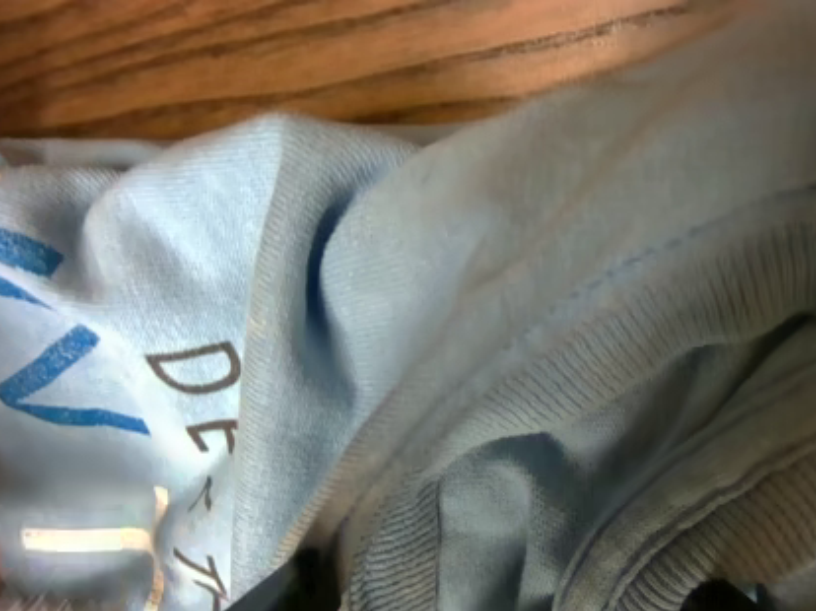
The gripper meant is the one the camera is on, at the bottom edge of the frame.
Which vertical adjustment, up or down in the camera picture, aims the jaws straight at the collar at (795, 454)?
up
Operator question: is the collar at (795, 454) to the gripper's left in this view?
No
